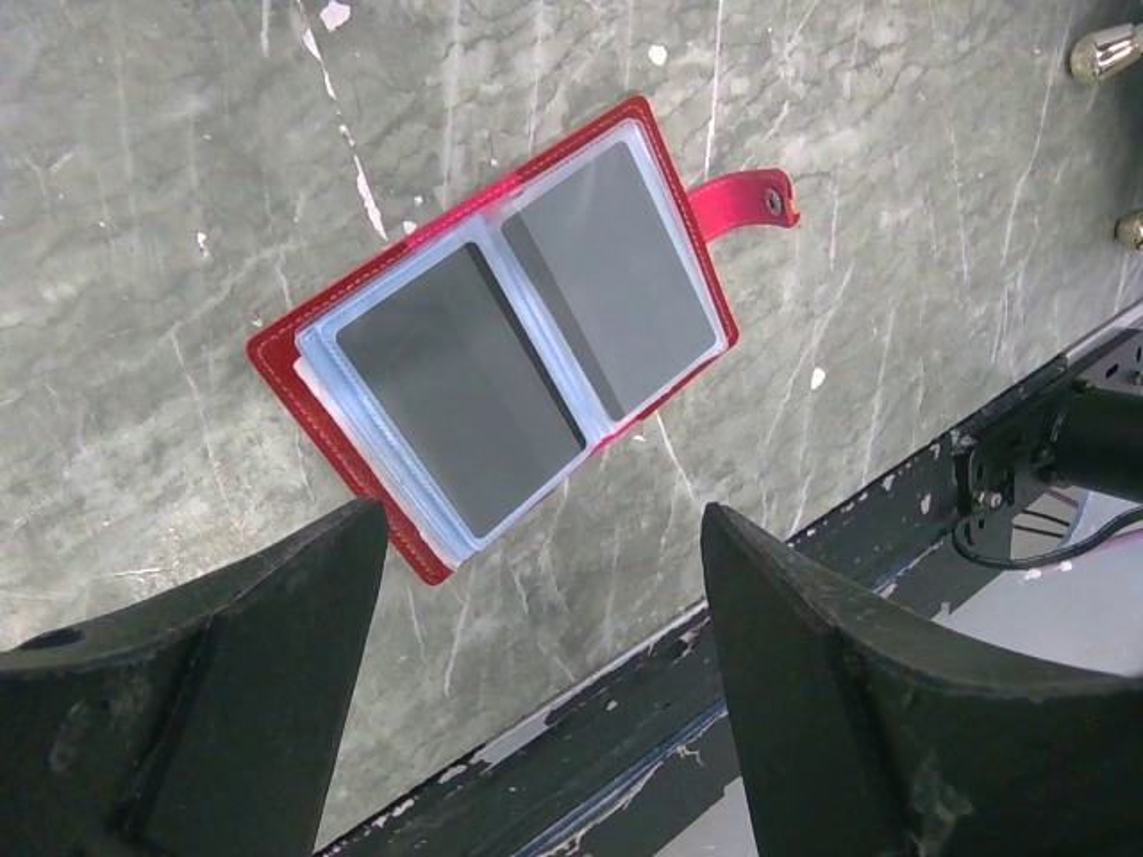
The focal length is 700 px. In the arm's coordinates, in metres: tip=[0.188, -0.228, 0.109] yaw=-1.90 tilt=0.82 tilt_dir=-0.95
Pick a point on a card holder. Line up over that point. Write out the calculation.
Card holder: pixel (461, 370)
Going straight down, the gripper lands at: (431, 437)
Error right in the image ≈ 0.012 m
Error up in the image ≈ 0.021 m
Image right, in the arm's axes = (cos(yaw), sin(yaw)) = (cos(-1.90), sin(-1.90)) = (-0.323, -0.946)
Image up, in the arm's axes = (-sin(yaw), cos(yaw)) = (0.946, -0.323)
Move = error right × image right + error up × image up = 0.012 × (-0.323, -0.946) + 0.021 × (0.946, -0.323) = (0.016, -0.018) m
Target = tip + move = (0.188, -0.228) + (0.016, -0.018) = (0.204, -0.246) m
Length of the move = √(0.016² + (-0.018)²) = 0.024 m
Already lined up (within 0.02 m)? 0.024 ≥ 0.02, so no
